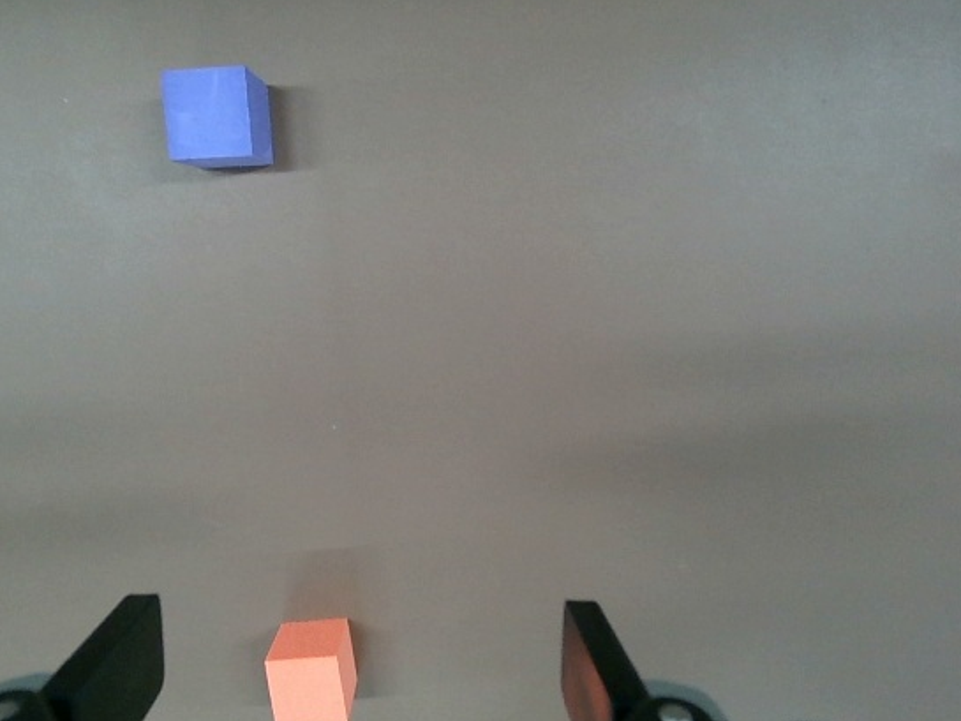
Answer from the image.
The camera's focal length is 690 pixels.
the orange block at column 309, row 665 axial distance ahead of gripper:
362 mm
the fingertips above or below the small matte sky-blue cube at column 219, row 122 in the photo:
below
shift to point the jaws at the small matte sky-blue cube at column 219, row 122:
121 mm to the left, 190 mm up
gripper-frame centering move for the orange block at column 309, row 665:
70 mm to the left, 227 mm down
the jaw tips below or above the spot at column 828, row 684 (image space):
above
